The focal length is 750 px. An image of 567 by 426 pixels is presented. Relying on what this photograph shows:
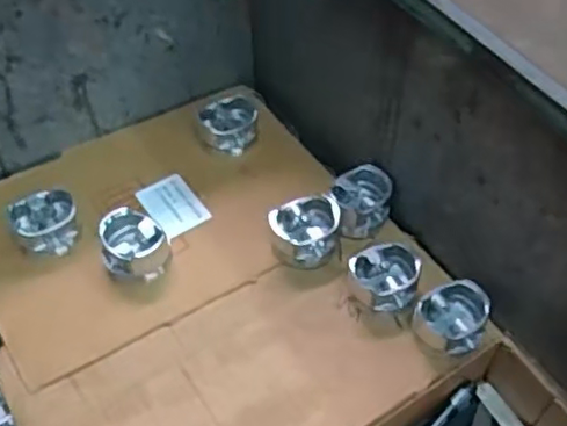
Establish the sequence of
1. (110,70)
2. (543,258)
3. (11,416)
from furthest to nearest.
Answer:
(110,70) > (11,416) > (543,258)

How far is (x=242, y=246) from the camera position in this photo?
35.03 inches

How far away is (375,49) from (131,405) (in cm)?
44.5

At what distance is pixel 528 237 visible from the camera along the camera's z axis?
701mm

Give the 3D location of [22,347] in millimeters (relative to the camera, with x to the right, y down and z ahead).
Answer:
(-278, 143, 811)

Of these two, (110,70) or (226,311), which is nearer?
(226,311)

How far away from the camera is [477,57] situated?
2.191 ft

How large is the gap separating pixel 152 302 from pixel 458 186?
355mm

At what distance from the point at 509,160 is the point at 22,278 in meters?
0.547

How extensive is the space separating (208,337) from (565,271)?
0.374 metres

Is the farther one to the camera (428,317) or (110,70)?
(110,70)

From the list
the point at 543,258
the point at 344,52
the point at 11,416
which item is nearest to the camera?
the point at 543,258

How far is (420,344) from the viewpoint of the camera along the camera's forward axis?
816 millimetres

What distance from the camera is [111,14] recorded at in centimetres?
89.3

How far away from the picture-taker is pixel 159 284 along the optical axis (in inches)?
33.53

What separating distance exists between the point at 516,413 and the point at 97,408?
41.7cm

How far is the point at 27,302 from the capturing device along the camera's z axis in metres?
0.845

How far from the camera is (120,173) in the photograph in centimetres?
96.1

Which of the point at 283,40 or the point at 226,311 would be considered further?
the point at 283,40

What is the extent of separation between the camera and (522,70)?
63.9 centimetres

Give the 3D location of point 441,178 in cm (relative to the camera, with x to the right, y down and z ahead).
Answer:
(16.6, -3.7, 78.7)

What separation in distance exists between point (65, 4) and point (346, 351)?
494mm

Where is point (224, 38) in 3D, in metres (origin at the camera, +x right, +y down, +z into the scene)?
(-0.078, -0.230, 1.005)
